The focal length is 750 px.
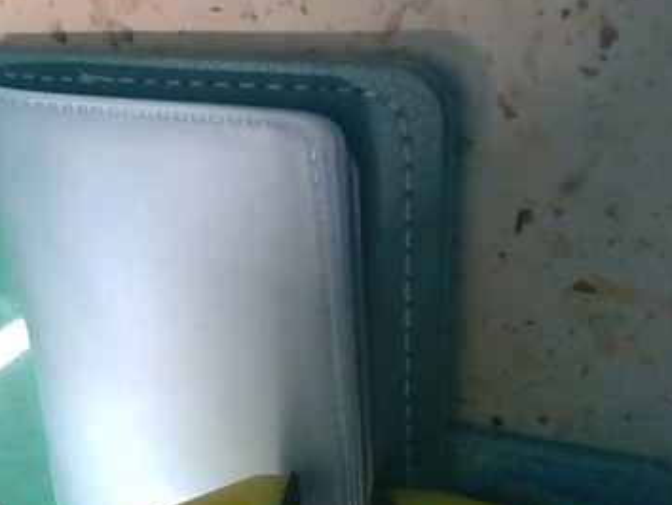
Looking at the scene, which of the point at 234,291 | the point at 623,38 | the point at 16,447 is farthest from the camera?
the point at 16,447

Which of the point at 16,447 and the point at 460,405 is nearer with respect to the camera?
the point at 460,405

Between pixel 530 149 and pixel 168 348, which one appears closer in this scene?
pixel 530 149

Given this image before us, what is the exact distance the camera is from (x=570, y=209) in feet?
0.233

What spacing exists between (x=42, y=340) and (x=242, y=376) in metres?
0.033

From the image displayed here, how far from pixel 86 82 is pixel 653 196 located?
2.46 inches

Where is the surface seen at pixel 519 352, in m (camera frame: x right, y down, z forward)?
(0.019, 0.011, 0.079)

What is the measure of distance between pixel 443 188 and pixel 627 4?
2.3 centimetres

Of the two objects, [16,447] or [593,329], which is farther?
[16,447]

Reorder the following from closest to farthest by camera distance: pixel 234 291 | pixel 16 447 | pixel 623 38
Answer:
pixel 623 38, pixel 234 291, pixel 16 447

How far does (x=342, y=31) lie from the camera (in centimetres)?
7.3

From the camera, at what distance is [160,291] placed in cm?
8.8

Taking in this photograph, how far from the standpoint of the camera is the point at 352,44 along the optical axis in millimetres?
73

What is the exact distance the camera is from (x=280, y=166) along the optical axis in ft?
0.244

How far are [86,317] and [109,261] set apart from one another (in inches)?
0.42

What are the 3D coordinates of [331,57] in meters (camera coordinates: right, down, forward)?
(-0.001, -0.020, 0.074)

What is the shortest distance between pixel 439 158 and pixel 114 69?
0.039 m

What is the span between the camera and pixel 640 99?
0.211 ft

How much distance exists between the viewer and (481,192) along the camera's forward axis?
7.4 cm

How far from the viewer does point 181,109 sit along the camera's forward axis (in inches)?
3.04

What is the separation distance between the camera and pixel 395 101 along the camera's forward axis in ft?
0.233

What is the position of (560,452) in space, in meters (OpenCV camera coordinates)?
(0.024, 0.022, 0.081)
